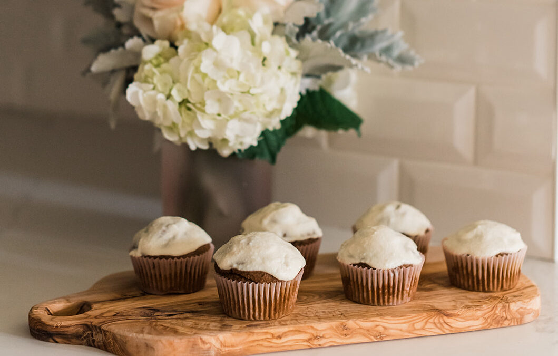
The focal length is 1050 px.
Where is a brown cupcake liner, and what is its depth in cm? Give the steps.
Location: (257, 297)
Edges: (219, 298), (296, 296)
Size in the image = sqrt((296 - 219)**2 + (298 - 296)**2) = 77 px
True size ~ 5.9 cm
Distance from the camera = focal length * true size / size in the image = 1050 * 5.9 / 77 = 80.5 cm
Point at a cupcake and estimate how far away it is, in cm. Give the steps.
Location: (257, 276)
Edges: (244, 318), (272, 232)
Size in the image = sqrt((272 - 244)**2 + (318 - 232)**2) = 90 px
True size ~ 7.0 cm
Distance from the camera = focal length * true size / size in the image = 1050 * 7.0 / 90 = 81.7 cm
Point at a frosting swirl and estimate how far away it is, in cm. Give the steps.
Location: (261, 255)
Edges: (217, 250), (304, 260)
Size in the image = sqrt((304 - 217)**2 + (260 - 250)**2) = 88 px
True size ~ 6.8 cm
Distance from the camera = focal length * true size / size in the image = 1050 * 6.8 / 88 = 81.1 cm
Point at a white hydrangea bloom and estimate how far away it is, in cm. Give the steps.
Location: (218, 83)
Edges: (133, 104), (300, 63)
Size in the image = sqrt((300 - 133)**2 + (104 - 63)**2) = 172 px
True size ~ 14.6 cm
Distance from the camera = focal length * true size / size in the image = 1050 * 14.6 / 172 = 89.1 cm
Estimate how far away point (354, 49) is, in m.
0.963
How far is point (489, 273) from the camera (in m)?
0.856
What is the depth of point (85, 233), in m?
1.082
